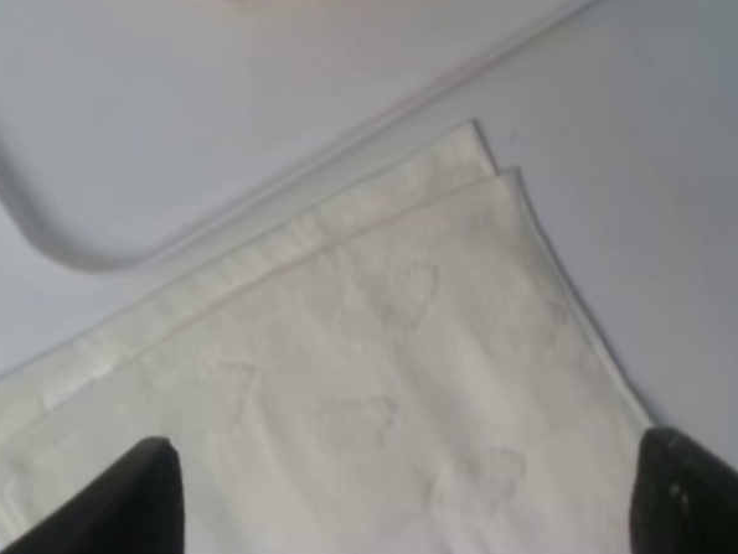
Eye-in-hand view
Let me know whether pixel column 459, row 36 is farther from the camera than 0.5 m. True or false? False
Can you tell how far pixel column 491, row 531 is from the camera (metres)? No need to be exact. Approx. 0.31 m
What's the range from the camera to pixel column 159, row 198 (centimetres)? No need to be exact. Approx. 28 cm
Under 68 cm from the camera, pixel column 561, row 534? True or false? True
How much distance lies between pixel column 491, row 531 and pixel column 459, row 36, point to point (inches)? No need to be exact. Approx. 8 in
